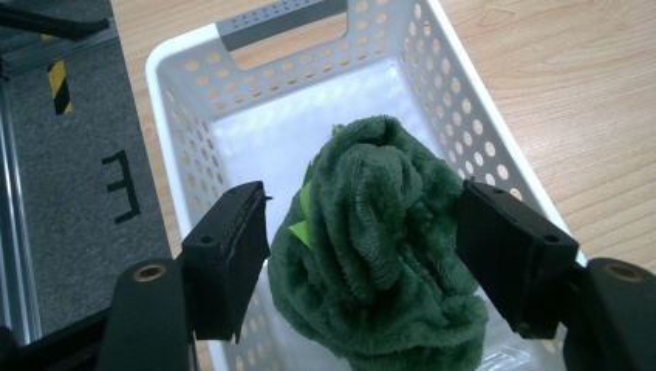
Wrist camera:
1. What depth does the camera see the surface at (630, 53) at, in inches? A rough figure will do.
The depth is 10 inches.
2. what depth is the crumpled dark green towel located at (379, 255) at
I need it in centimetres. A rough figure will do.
About 14 centimetres.
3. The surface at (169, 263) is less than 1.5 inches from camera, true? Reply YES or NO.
NO
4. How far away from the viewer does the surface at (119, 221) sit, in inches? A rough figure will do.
Roughly 34 inches from the viewpoint.
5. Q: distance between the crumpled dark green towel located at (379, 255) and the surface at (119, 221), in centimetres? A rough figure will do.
Roughly 92 centimetres in a straight line.
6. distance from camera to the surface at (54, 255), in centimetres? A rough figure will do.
The depth is 85 centimetres.
